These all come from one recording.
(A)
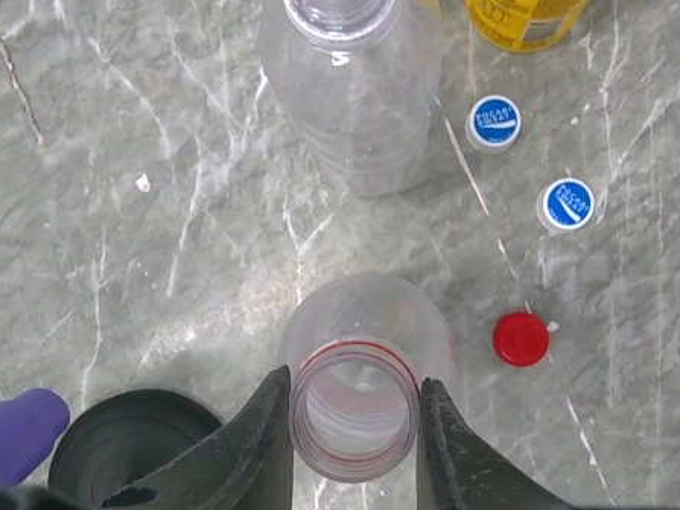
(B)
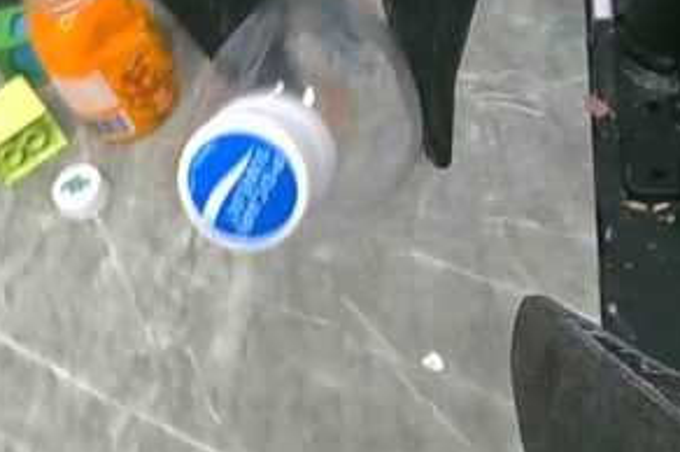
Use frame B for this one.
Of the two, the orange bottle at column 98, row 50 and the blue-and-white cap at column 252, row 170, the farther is the orange bottle.
